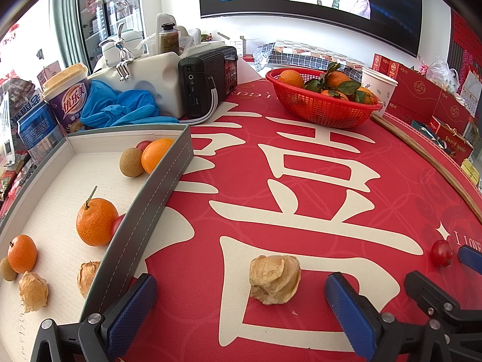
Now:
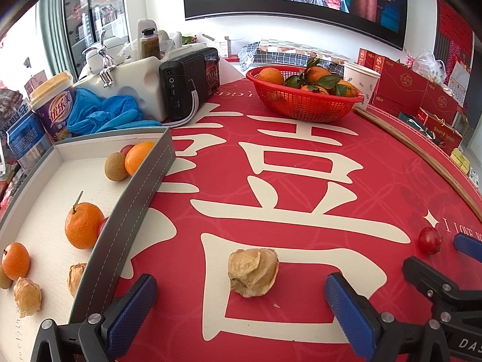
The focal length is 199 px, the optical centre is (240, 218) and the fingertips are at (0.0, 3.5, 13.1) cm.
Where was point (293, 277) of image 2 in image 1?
[311, 285]
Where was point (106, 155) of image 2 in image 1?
[121, 150]
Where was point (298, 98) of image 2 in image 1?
[318, 103]
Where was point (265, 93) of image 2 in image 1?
[285, 95]
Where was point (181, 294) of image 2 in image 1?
[198, 298]
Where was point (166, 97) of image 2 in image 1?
[185, 94]
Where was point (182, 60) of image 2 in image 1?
[202, 57]
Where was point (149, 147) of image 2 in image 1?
[168, 144]
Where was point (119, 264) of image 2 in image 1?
[133, 264]
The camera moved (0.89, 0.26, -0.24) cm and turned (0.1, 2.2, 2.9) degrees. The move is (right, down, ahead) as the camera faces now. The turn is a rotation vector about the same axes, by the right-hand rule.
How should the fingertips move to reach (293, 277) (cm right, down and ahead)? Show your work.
Match in image 1: (311, 285)
Lens distortion: too large to triangulate
Depth by eye ≈ 11.7 cm
Right of the camera ≈ 3.3 cm
Down from the camera ≈ 3.7 cm
From the fingertips = (right, down, depth) - fingertips = (3.3, 3.7, 11.7) - (0.0, 3.5, 13.1) = (3.3, 0.2, -1.4) cm
Would closing now pinch that exact spot? maybe
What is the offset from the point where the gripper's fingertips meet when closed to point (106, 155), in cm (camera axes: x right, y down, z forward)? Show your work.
Match in image 1: (121, 150)
Lens distortion: too large to triangulate
Depth by eye ≈ 19.2 cm
Right of the camera ≈ -16.1 cm
Down from the camera ≈ -7.6 cm
From the fingertips = (right, down, depth) - fingertips = (-16.1, -7.6, 19.2) - (0.0, 3.5, 13.1) = (-16.1, -11.1, 6.1) cm
Would closing now pinch that exact spot? no
